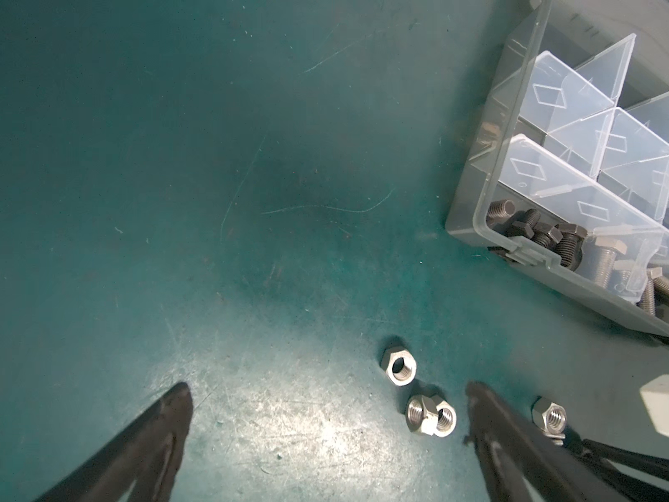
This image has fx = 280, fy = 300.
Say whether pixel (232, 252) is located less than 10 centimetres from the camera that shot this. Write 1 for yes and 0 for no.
0

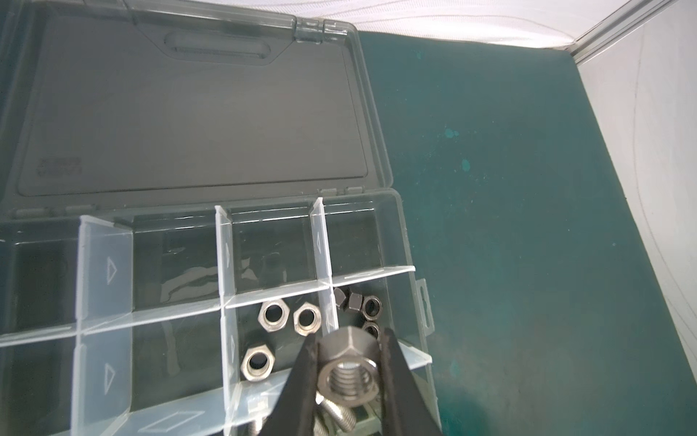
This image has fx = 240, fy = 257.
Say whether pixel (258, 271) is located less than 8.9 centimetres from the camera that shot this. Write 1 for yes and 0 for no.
0

